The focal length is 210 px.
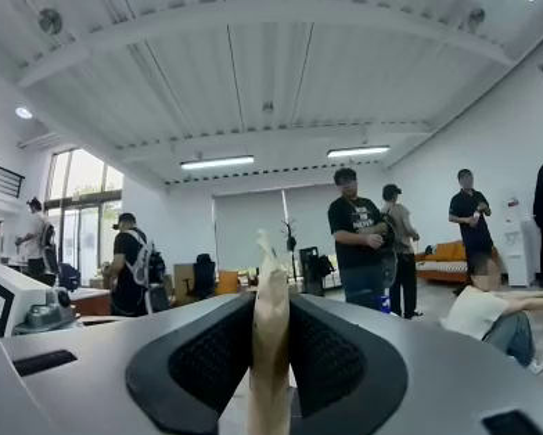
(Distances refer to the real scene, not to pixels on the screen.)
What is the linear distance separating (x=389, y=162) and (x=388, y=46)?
11.764ft

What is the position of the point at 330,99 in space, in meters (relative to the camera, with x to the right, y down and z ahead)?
(0.784, -1.544, 2.408)

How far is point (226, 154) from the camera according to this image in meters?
3.656

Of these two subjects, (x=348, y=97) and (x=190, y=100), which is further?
(x=348, y=97)

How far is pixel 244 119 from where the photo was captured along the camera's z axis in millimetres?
2674

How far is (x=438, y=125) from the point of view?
2.908m

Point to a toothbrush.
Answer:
(268, 388)

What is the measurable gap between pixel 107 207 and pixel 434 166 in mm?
8003

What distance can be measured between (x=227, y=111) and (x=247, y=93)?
0.409 metres

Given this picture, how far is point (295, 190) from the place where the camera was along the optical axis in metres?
5.045

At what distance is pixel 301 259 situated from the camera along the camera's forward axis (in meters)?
4.362

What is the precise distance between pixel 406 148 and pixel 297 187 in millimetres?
2702

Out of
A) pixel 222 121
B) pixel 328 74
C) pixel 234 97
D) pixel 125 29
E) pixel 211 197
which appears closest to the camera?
pixel 125 29

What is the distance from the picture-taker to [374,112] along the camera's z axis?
2.779 meters

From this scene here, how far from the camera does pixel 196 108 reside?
2313mm

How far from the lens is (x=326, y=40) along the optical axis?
59.72 inches

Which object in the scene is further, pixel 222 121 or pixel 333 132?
pixel 333 132

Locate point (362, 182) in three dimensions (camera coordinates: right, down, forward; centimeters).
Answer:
(231.2, -86.5, 498.4)
